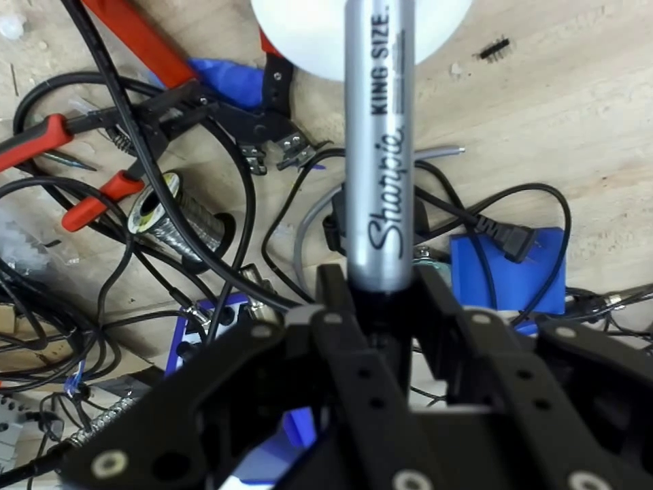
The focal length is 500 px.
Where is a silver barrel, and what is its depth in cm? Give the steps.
Position in the image: (381, 22)
Edge pixels: (346, 146), (412, 146)
Size in pixels = 412 − 346 = 66 px
Real size ≈ 1.9 cm
Depth = focal length × real size ÷ size in pixels = 500 × 1.9 ÷ 66 = 14.4 cm
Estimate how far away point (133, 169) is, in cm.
33.0
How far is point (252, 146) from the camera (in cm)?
31.6
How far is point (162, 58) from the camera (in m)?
0.26
